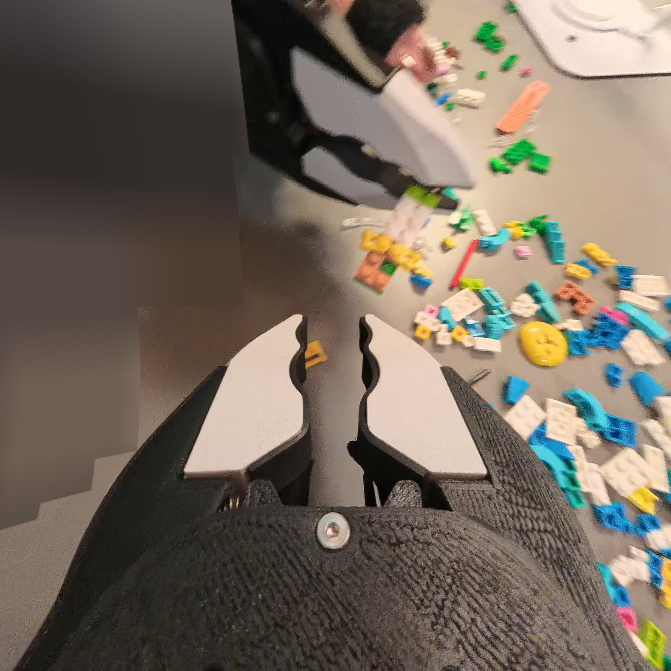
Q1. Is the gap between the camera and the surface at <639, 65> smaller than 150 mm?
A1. no

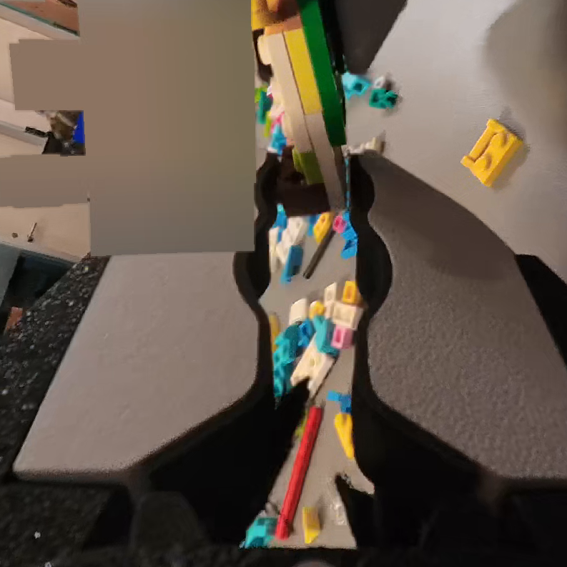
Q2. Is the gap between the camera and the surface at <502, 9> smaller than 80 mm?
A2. no

